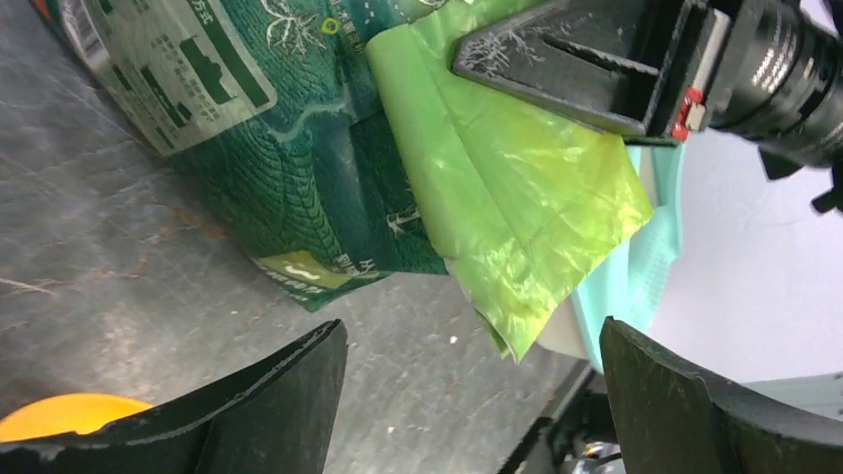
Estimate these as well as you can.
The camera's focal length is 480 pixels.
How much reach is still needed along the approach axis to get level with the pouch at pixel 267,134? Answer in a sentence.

For the fingertips to be even with the pouch at pixel 267,134, the arm must advance 3.2 inches.

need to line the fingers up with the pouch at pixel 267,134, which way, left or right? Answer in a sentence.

With respect to the fingers, the pouch at pixel 267,134 is located on the left.

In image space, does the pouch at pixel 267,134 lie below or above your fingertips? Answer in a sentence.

The pouch at pixel 267,134 appears above the fingertips in the photo.

